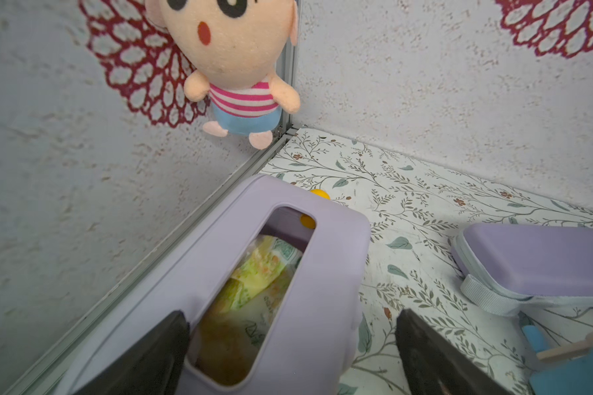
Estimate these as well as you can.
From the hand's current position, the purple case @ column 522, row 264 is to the right.
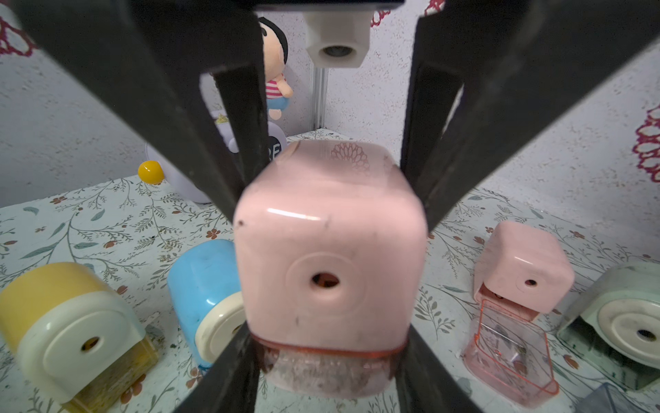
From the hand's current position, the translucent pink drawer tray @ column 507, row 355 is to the right.
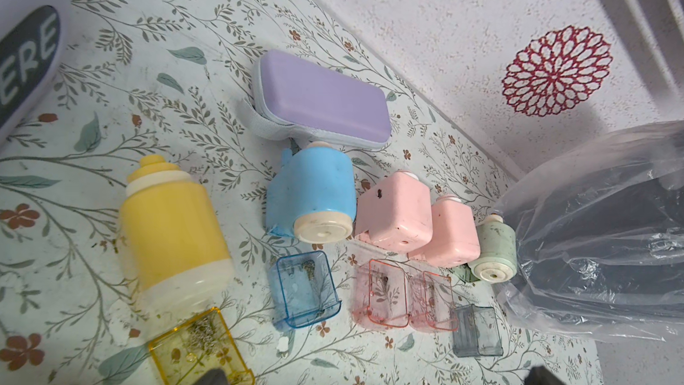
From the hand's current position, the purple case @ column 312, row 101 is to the left.
